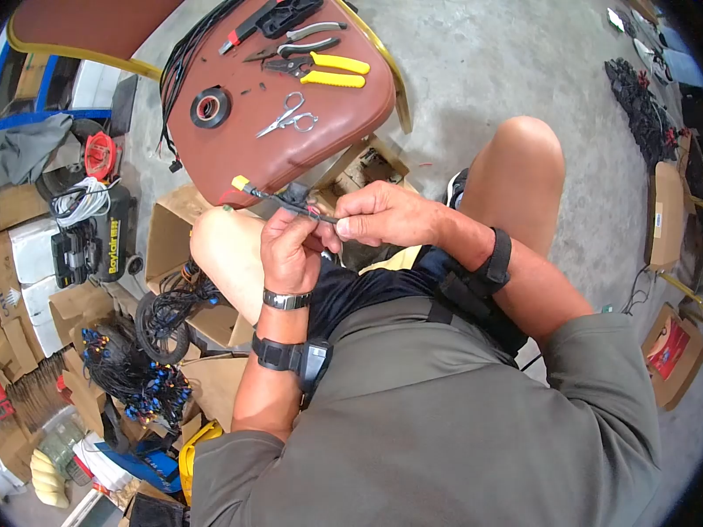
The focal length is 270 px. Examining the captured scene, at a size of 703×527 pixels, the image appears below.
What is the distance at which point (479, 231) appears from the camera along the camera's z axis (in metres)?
0.275

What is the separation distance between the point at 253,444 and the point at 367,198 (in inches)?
12.13

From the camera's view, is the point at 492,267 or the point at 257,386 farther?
the point at 257,386

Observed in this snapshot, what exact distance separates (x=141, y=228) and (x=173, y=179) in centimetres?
37.3

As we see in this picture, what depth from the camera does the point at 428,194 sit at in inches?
30.15

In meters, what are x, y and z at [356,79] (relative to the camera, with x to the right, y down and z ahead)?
(0.011, -0.248, 0.303)

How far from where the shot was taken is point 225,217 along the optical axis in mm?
373

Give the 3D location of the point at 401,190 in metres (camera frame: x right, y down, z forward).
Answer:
(0.054, -0.078, 0.279)

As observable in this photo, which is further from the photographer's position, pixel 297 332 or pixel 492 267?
pixel 297 332

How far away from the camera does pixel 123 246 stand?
971 millimetres

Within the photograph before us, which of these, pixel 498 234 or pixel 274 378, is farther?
pixel 274 378

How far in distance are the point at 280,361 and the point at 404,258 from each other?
14.15 inches

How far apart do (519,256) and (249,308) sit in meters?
0.393

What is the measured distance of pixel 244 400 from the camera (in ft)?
0.997

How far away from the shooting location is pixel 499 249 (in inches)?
10.40

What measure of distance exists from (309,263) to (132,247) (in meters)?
1.356

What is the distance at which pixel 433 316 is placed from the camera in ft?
1.107

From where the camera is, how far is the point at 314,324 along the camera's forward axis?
1.365 feet

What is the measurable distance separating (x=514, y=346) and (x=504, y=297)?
0.141 metres

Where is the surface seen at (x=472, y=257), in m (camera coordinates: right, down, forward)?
(0.135, -0.007, 0.280)

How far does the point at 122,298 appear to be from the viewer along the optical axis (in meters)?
1.194
